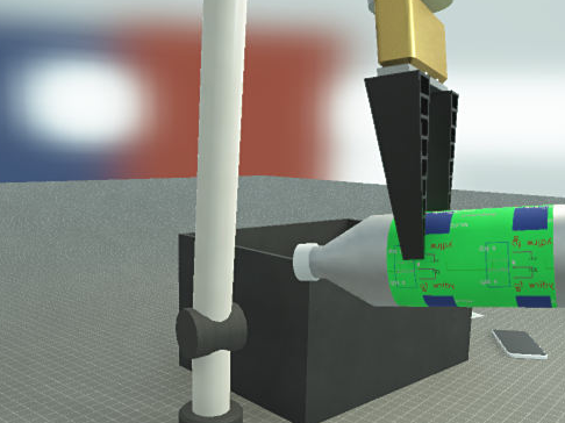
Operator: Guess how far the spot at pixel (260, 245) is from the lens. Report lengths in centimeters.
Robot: 106.9 cm from the camera.
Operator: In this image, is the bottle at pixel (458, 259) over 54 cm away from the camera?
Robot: No
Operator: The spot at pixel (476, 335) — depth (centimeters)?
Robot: 117.2 cm.
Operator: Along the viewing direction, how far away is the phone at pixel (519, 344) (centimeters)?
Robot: Estimated at 109.3 cm.
